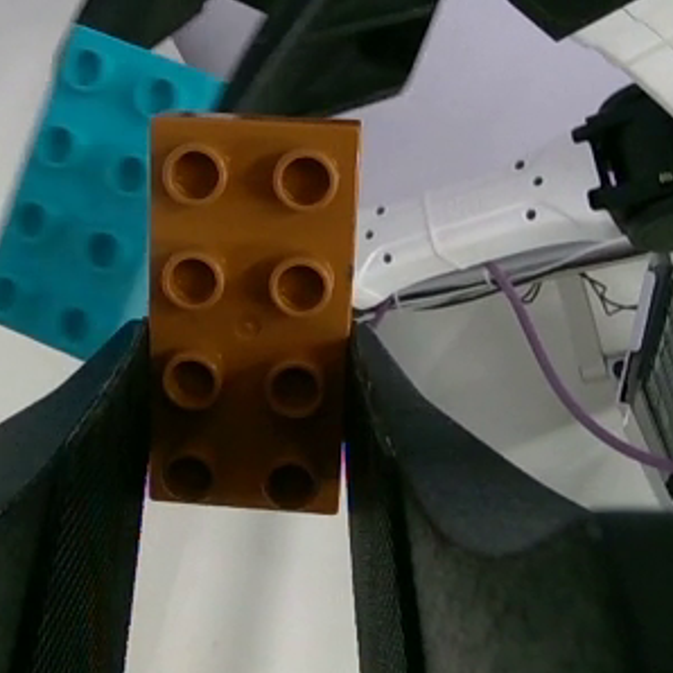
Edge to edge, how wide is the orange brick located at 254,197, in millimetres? Close to 30 millimetres.
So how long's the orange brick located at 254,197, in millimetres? around 59 millimetres
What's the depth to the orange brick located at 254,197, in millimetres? Around 127 millimetres.
